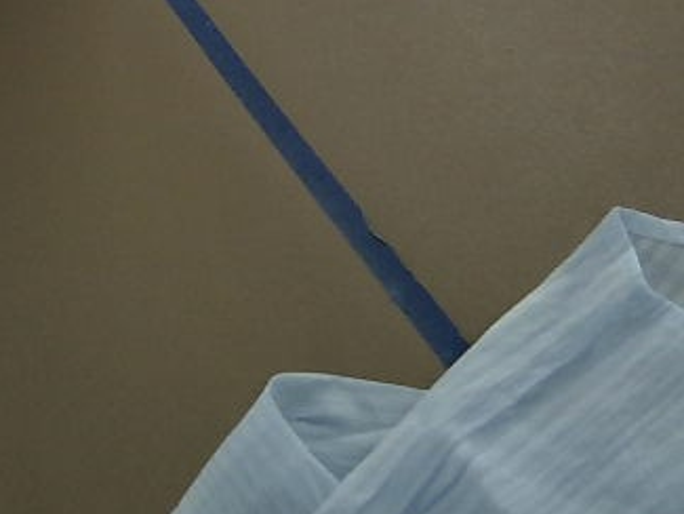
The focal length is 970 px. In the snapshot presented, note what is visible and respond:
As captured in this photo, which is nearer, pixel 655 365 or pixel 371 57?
pixel 655 365

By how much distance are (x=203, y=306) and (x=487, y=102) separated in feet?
0.385

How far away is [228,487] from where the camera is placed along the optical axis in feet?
0.974

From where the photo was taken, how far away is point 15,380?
34.4 cm

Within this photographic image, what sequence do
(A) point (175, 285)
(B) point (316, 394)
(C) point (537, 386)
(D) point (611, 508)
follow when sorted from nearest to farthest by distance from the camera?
(D) point (611, 508) → (C) point (537, 386) → (B) point (316, 394) → (A) point (175, 285)

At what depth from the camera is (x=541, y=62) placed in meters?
0.322

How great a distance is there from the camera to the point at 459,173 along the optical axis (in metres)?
0.316

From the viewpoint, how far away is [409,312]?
303 millimetres

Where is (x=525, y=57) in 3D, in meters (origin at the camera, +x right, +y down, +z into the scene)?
(0.062, -0.067, 0.325)

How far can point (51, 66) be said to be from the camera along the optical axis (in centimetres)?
40.1

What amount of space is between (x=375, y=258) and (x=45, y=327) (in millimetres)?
124

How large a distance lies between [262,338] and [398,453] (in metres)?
0.060

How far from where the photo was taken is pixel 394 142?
0.329m

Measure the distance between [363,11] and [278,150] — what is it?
63 mm

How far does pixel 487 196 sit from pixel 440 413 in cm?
7.1

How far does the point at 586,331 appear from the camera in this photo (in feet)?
0.920

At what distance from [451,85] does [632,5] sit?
0.065 metres

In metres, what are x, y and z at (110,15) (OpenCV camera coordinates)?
(-0.097, -0.101, 0.400)

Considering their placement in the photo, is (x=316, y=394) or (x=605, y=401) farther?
(x=316, y=394)

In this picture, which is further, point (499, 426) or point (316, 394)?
point (316, 394)

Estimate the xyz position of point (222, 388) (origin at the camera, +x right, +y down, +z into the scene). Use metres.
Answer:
(-0.038, 0.042, 0.315)

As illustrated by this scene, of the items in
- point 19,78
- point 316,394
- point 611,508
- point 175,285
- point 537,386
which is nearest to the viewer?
point 611,508

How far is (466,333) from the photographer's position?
29.5 centimetres
